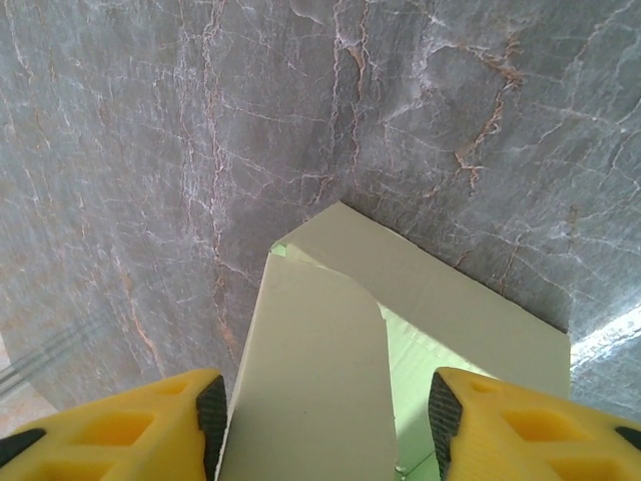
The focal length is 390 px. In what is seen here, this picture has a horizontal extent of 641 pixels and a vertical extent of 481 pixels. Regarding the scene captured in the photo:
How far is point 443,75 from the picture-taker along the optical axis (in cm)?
12.3

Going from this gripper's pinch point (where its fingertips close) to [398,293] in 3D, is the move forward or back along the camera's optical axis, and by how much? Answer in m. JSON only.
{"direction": "forward", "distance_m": 0.037}

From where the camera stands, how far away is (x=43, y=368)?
56.1 centimetres

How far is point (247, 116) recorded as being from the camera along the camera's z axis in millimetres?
168

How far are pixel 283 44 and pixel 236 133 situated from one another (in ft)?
0.154

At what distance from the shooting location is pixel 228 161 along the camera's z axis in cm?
18.6

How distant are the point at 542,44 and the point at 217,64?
0.396 feet

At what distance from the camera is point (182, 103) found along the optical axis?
18.4cm

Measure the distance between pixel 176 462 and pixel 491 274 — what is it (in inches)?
4.75

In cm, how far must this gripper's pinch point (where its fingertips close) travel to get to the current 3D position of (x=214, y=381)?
2.6

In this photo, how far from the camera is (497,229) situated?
137 millimetres

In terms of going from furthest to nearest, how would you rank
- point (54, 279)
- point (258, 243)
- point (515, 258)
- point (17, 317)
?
point (17, 317)
point (54, 279)
point (258, 243)
point (515, 258)

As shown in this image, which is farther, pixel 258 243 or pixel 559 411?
pixel 258 243

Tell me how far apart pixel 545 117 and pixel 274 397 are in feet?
0.352

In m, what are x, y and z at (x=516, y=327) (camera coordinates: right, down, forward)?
(0.067, 0.031, 0.136)

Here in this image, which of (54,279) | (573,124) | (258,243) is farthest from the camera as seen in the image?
(54,279)

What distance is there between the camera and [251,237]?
8.00 inches

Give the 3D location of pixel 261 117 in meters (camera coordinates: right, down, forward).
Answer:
(-0.026, -0.050, 0.165)

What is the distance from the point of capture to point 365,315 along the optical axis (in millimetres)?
115

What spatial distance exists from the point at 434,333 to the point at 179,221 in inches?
6.47

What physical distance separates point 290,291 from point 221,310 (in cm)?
14.7

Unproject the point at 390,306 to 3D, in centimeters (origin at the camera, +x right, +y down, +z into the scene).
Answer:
(2.1, 2.2, 12.5)

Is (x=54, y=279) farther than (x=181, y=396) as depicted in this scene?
Yes

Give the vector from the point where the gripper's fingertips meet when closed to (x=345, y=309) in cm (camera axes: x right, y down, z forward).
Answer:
(0.6, -1.4, 2.2)

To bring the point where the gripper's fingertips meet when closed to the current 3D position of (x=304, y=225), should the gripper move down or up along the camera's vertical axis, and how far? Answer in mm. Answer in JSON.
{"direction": "up", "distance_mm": 39}

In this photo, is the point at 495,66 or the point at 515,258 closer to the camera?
the point at 495,66

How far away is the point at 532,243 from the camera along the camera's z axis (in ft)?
0.435
